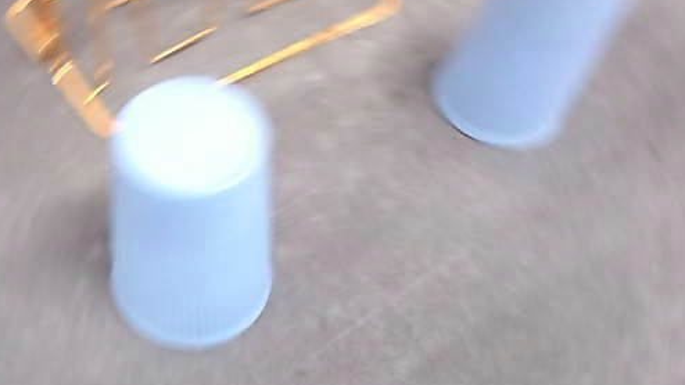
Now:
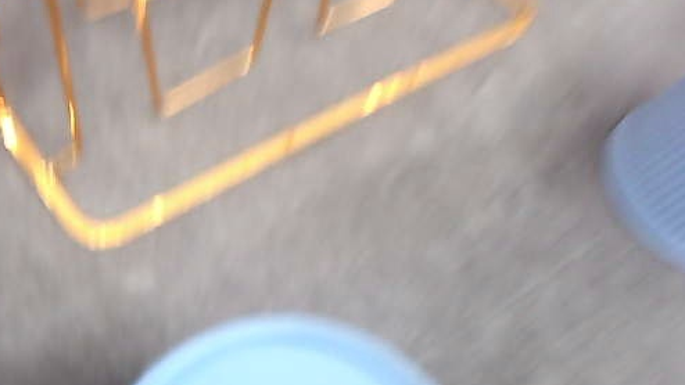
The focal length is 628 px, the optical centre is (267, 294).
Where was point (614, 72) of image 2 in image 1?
[443, 36]
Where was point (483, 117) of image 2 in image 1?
[354, 63]
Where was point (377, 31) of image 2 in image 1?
[288, 15]
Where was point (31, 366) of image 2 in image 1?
[79, 193]
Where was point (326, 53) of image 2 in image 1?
[255, 28]
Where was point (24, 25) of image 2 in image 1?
[67, 16]
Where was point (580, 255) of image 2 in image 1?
[411, 138]
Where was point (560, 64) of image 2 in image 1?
[407, 32]
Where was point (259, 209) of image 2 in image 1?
hidden
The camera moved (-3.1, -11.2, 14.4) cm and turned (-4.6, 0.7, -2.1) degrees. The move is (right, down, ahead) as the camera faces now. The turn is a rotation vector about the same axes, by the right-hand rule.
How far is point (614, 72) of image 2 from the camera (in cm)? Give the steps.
Match in image 1: (443, 36)
Lens distortion: small
Without the rotation = (443, 36) rotated by (4.6, -0.7, 2.1) degrees = (452, -17)
Shift in x = 452 - 614 = -162 px
Pixels from centre = 452 - 267 = 185 px
Depth = (focal length * move right - pixels from centre * move ahead) / shift = (628 * (-3.1) - 185 * 14.4) / (-162) = (-1946.8 - 2664) / (-162) = -4610.8 / (-162) = 28.5 cm
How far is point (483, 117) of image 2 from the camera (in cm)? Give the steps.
Match in image 1: (354, 63)
Lens distortion: small
Without the rotation = (354, 63) rotated by (4.6, -0.7, 2.1) degrees = (359, 8)
Shift in x = 359 - 483 = -124 px
Pixels from centre = 359 - 267 = 92 px
Depth = (focal length * move right - pixels from centre * move ahead) / shift = (628 * (-3.1) - 92 * 14.4) / (-124) = (-1946.8 - 1324.8) / (-124) = -3271.6 / (-124) = 26.4 cm
